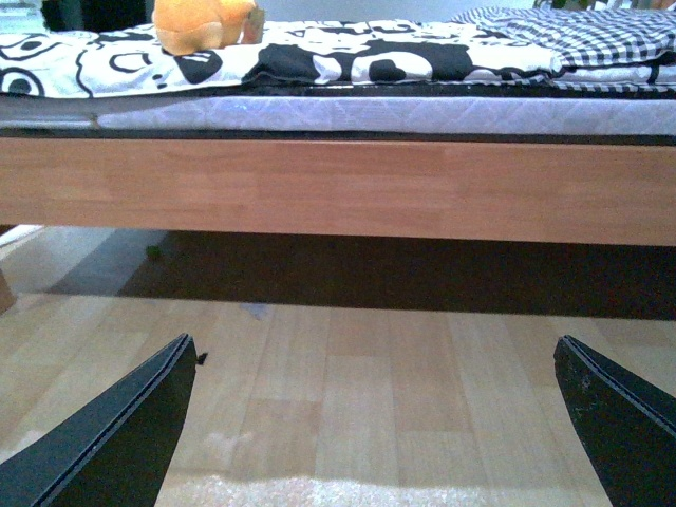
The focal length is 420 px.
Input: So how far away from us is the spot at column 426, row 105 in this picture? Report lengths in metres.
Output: Approximately 0.664 m.
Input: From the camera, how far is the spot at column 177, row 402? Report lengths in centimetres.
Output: Approximately 9.1 cm.
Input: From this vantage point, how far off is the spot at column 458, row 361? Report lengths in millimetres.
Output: Approximately 836 mm.
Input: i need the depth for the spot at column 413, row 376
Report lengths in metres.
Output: Approximately 0.803 m.
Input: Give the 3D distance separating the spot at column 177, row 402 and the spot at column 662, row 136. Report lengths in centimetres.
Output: Approximately 82.9 cm.
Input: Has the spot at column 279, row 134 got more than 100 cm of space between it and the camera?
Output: No.
